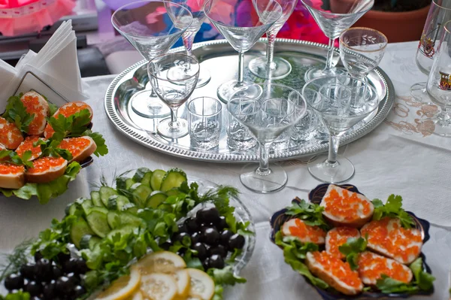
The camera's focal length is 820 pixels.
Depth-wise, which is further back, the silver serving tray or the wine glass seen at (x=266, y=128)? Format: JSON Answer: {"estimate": "silver serving tray"}
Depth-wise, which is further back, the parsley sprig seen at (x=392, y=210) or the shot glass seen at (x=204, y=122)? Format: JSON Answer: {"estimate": "shot glass"}
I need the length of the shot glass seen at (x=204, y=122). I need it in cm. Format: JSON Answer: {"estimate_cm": 7.1}
